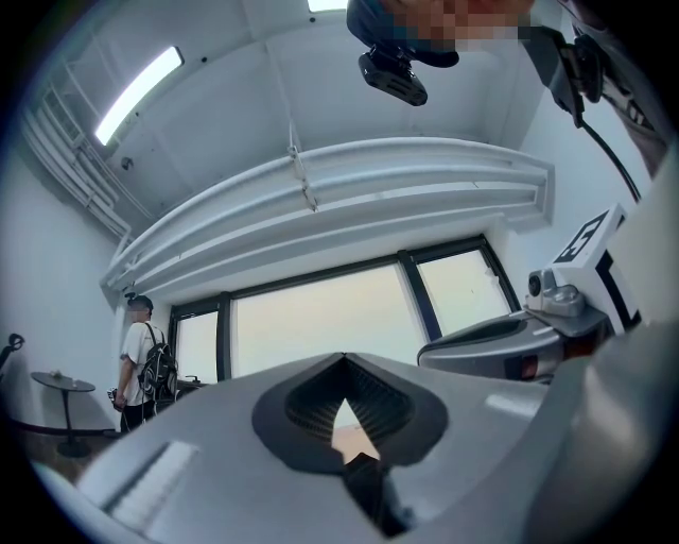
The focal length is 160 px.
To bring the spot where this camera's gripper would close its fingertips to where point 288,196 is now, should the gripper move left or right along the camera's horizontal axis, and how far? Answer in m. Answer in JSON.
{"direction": "left", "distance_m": 0.332}

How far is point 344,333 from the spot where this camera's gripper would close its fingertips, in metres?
1.130

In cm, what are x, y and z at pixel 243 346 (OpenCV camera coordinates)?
(-86.7, 64.7, 120.7)

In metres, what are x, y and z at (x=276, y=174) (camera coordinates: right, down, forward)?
(-0.347, -0.525, 0.734)

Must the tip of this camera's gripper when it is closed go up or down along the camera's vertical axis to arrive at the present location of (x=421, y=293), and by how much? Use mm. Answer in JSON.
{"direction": "down", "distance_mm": 99}

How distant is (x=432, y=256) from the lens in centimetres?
126.0

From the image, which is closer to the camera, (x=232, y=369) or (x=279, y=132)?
(x=232, y=369)

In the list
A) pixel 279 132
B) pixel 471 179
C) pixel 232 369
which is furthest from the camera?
pixel 279 132

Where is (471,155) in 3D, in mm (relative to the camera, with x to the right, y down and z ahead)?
(857, -781, 736)

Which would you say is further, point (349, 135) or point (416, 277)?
point (349, 135)

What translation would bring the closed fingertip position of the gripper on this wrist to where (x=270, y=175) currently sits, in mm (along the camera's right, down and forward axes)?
(-389, -573, 619)

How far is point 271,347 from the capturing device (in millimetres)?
1183

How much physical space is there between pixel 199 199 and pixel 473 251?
2188 millimetres

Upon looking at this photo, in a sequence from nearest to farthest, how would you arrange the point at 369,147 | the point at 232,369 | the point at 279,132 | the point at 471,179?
the point at 369,147
the point at 471,179
the point at 232,369
the point at 279,132

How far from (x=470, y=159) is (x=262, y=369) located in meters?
2.255

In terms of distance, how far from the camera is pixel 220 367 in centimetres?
105.6

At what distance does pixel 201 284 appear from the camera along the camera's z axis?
114.3 centimetres

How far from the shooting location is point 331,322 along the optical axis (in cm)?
121.4

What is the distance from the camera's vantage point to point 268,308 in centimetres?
132.7

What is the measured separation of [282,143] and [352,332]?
2.081 metres

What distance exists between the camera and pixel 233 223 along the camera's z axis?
3.079 ft

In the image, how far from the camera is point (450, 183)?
949 mm

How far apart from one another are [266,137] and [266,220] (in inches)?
48.94

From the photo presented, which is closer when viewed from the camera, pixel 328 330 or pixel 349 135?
pixel 328 330

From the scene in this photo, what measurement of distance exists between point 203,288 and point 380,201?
1.698 metres

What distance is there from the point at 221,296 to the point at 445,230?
2.100 metres

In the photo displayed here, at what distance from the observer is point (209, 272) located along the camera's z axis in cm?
116.2
